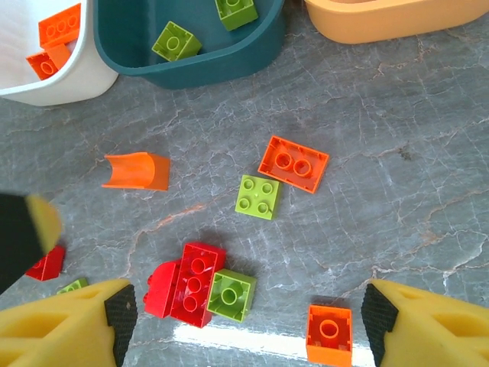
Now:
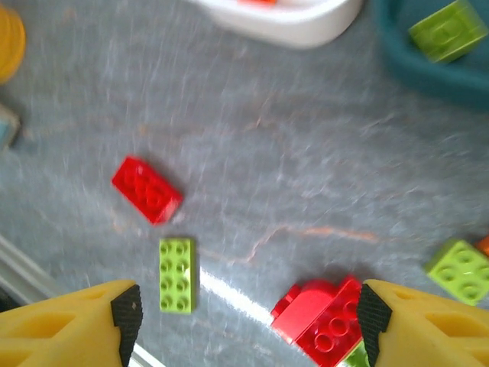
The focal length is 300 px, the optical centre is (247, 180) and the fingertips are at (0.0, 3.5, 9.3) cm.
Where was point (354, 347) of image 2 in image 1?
[208, 296]
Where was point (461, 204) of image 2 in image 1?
[246, 149]
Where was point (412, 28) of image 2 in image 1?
[154, 47]
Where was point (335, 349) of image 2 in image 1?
[198, 304]
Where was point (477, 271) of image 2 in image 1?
[262, 189]
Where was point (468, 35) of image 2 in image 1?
[186, 36]
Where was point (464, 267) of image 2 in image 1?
[252, 192]
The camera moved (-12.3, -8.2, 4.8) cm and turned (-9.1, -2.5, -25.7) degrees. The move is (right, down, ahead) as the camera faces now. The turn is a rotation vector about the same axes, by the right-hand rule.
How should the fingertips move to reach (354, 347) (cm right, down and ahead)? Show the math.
Match in image 1: (208, 296)
Lens distortion: small
Corrected for the turn = (208, 296) rotated by (9.1, 2.5, 25.7) degrees = (188, 221)
Shift in x = 188 − 354 = -166 px
Pixels from centre = 188 − 247 = -59 px
Depth = (focal length × move right − pixels from centre × move ahead) / shift = (300 × (-12.3) − (-59) × 4.8) / (-166) = (-3690 − (-283.2)) / (-166) = -3406.8 / (-166) = 20.5 cm
Right of the camera = (x − centre x) × depth / focal length = (354 − 247) × 20.5 / 300 = 7.3 cm
Down from the camera = (y − centre y) × depth / focal length = (347 − 180) × 20.5 / 300 = 11.4 cm
Offset = (right, down, depth) − fingertips = (7.3, 11.4, 20.5) − (0.0, 3.5, 9.3) = (7.3, 7.9, 11.2) cm
Between the fingers? no
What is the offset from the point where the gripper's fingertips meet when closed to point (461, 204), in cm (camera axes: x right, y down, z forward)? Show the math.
Match in image 1: (246, 149)
Lens distortion: small
Corrected for the turn = (246, 149) rotated by (9.1, 2.5, 25.7) degrees = (284, 107)
Shift in x = 284 − 461 = -177 px
Pixels from centre = 284 − 247 = 37 px
Depth = (focal length × move right − pixels from centre × move ahead) / shift = (300 × (-12.3) − 37 × 4.8) / (-177) = (-3690 − 177.6) / (-177) = -3867.6 / (-177) = 21.9 cm
Right of the camera ≈ 15.9 cm
Down from the camera ≈ 1.7 cm
Offset = (right, down, depth) − fingertips = (15.9, 1.7, 21.9) − (0.0, 3.5, 9.3) = (15.9, -1.8, 12.6) cm
Between the fingers? no
